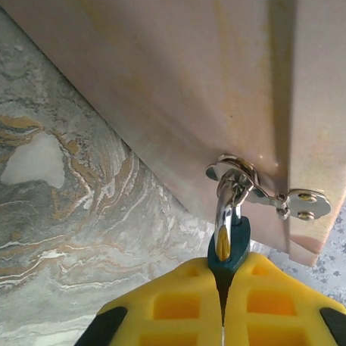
the pink illustrated box located at <200, 73> lateral position vs fingertips: Left 0.5 centimetres
wrist image vertical delta from the tool axis to the pink illustrated box located at <200, 73>: Up 6.2 centimetres
end-effector offset to the teal padlock located at <229, 249>: Right 0.2 centimetres, up 1.5 centimetres, back 0.4 centimetres
